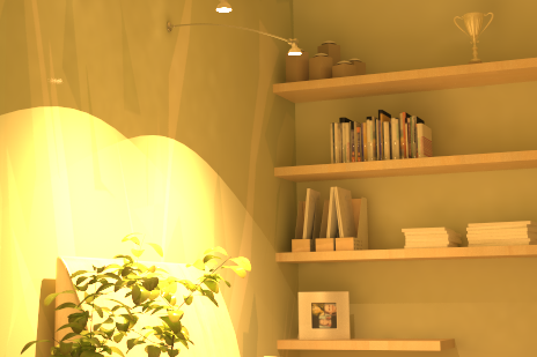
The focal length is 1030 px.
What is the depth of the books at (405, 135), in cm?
473.9
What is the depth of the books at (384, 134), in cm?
477.1
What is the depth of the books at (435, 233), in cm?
463.4
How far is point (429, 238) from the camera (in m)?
4.62
